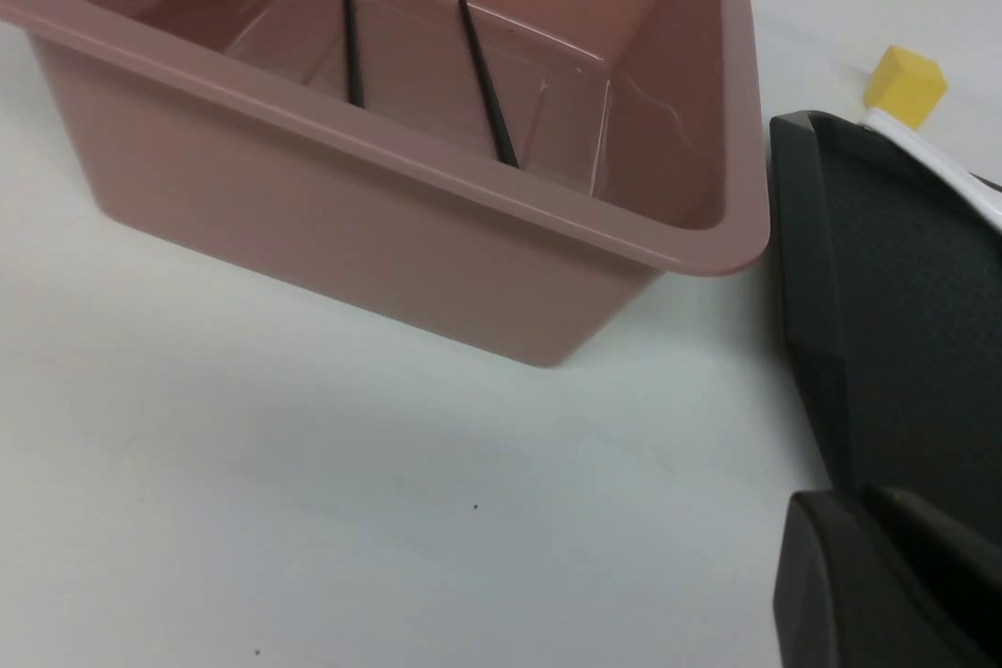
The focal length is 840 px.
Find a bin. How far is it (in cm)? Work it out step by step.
Location: (347, 223)
Endpoints: (88, 183), (764, 183)
Apparent span = 764 - 88 = 676 px
True span: about 19.8 cm
Distance = focal length * true span / apparent span = 840 * 19.8 / 676 = 24.6 cm
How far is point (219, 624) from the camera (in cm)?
20.1
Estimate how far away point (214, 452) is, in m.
0.231
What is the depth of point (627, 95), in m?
0.400
